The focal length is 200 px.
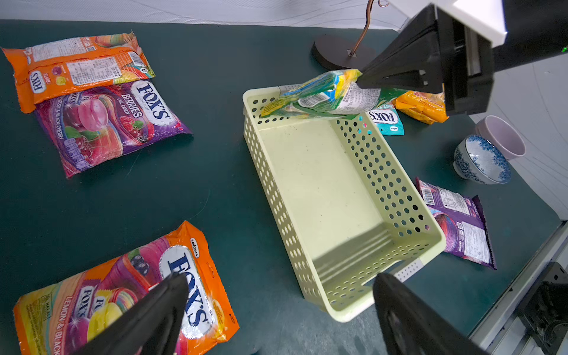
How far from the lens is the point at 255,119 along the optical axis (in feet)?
1.054

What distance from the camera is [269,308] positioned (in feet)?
0.839

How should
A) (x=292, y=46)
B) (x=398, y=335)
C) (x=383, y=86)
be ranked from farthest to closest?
(x=292, y=46) → (x=383, y=86) → (x=398, y=335)

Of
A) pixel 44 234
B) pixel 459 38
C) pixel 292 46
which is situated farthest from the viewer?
pixel 292 46

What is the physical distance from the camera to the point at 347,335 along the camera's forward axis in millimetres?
267

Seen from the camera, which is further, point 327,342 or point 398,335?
point 327,342

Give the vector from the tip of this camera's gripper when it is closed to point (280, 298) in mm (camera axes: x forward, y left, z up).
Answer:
(169, 0, -107)

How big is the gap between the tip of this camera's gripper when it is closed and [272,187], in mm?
181

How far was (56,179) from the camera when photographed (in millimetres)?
251

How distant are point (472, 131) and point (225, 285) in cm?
73.5

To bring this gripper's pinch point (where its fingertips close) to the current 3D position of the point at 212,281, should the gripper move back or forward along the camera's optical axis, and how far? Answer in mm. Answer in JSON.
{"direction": "forward", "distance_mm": 147}

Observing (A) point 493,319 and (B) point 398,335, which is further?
(A) point 493,319

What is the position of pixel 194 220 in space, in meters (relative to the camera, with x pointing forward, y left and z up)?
(0.275, 0.119, -0.063)

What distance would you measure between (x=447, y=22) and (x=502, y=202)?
21.73 inches

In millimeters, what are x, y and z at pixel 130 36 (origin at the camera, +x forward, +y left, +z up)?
(364, 276, 232)

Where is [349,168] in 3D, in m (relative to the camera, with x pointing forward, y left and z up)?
(0.377, -0.130, 0.006)

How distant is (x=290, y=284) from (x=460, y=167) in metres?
0.461

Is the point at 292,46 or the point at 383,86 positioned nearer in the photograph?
the point at 383,86

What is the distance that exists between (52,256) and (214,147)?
0.220 meters

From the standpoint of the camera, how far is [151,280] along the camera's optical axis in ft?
0.702

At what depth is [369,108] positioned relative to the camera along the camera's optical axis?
23.7 cm

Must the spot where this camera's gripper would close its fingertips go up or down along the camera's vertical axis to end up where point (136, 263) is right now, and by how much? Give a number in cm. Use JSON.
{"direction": "down", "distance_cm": 4.4}

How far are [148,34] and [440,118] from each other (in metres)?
0.659

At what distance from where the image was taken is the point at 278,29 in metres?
0.518

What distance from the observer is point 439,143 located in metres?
0.502

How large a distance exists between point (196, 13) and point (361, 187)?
48.4 cm

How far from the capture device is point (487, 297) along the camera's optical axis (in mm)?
351
